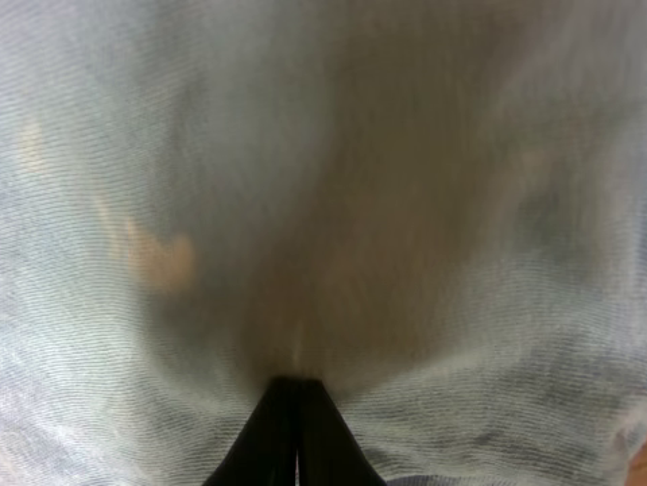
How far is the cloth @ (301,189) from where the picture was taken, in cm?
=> Around 7.8 centimeters
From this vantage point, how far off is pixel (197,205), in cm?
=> Around 7.9 centimeters
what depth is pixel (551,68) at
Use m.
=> Around 0.069 meters
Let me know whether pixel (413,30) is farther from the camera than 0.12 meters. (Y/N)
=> N
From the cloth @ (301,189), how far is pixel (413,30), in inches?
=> Around 1.2 inches
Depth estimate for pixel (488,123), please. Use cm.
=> Around 7.4 centimeters
